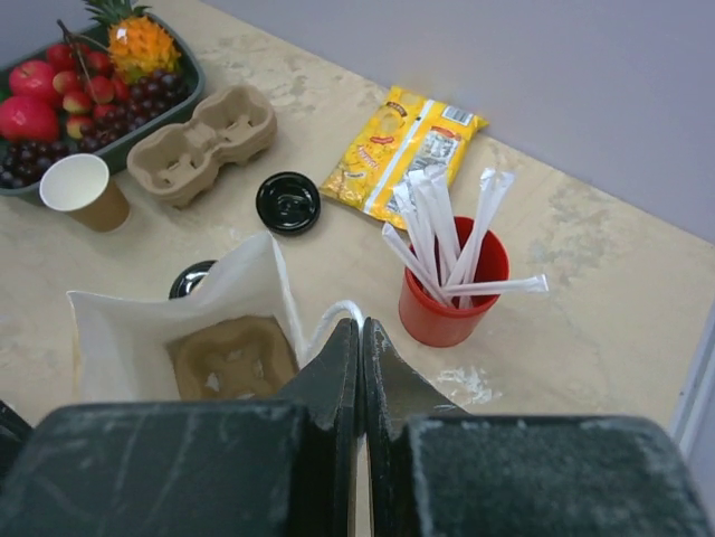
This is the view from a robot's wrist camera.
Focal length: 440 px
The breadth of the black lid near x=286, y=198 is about 8.8cm.
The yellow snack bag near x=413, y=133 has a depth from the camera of 66.1cm.
